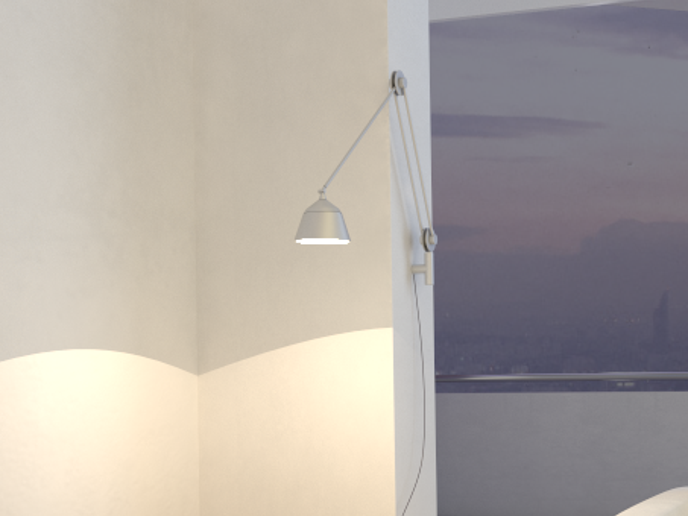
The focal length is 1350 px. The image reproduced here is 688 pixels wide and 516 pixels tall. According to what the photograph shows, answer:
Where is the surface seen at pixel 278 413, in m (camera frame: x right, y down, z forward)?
(-0.21, 0.51, 4.40)

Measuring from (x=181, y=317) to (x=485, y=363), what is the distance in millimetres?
6824

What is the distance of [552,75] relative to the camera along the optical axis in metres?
11.4

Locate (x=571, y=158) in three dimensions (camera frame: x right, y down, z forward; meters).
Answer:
(1.93, -0.85, 11.38)

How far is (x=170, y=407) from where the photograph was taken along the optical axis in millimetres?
4384

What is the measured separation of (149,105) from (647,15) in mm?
8146

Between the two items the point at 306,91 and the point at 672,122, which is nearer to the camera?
the point at 306,91

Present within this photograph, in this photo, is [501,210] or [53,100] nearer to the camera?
[53,100]

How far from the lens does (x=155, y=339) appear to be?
433 cm

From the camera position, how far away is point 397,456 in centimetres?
423

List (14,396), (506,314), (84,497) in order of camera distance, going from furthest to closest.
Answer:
(506,314), (84,497), (14,396)

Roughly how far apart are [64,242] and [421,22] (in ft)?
4.72

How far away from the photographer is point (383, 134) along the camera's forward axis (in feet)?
14.1

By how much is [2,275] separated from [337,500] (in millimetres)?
1288

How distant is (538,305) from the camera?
36.8 feet

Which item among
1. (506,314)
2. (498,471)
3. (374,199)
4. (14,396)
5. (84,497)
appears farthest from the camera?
(506,314)

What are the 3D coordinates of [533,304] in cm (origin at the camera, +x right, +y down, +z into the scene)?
(159, 39, 1119)

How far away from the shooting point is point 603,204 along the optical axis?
11.4 metres

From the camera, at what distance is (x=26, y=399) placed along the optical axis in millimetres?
3752

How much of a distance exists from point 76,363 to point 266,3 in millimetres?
1364

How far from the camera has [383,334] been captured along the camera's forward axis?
4.26m

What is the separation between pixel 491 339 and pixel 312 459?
6.87 m

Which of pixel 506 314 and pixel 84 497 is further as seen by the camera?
pixel 506 314
